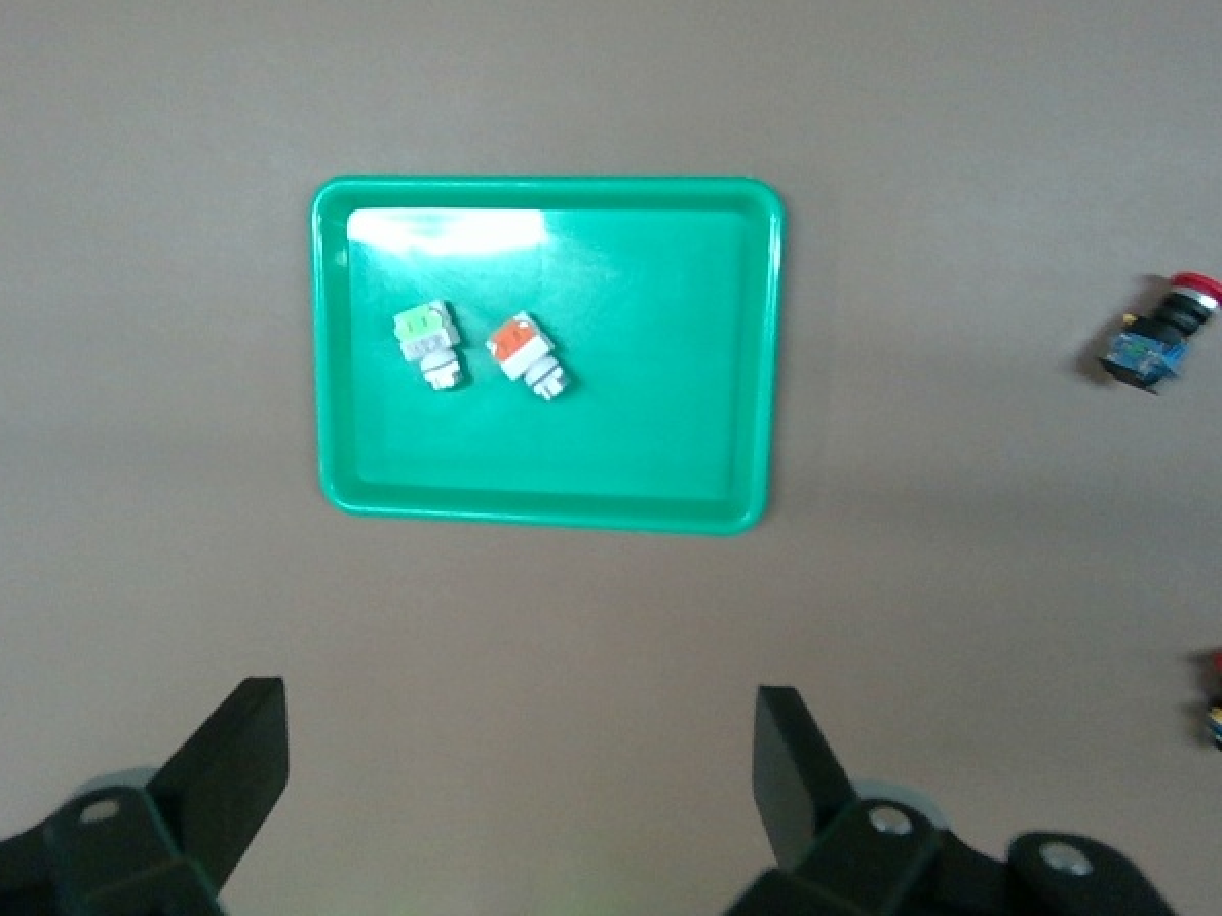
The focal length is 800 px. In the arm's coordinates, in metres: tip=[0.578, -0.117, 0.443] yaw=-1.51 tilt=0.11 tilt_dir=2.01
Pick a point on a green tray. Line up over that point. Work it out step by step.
Green tray: at (627, 444)
Going straight down, the gripper lands at: (620, 437)
Offset right in the image ≈ 0.006 m
Offset up in the image ≈ -0.005 m
Image right, in the arm's axes = (cos(yaw), sin(yaw)) = (cos(-1.51), sin(-1.51)) = (0.061, -0.998)
Image up, in the arm's axes = (-sin(yaw), cos(yaw)) = (0.998, 0.061)
Move = offset right × image right + offset up × image up = 0.006 × (0.061, -0.998) + (-0.005) × (0.998, 0.061) = (-0.005, -0.006) m
Goal = tip + move = (0.578, -0.117) + (-0.005, -0.006) = (0.573, -0.123) m
Length of the move = √((-0.005)² + (-0.006)²) = 0.008 m
Lined up already (within 0.02 m)? 0.008 < 0.02, so yes
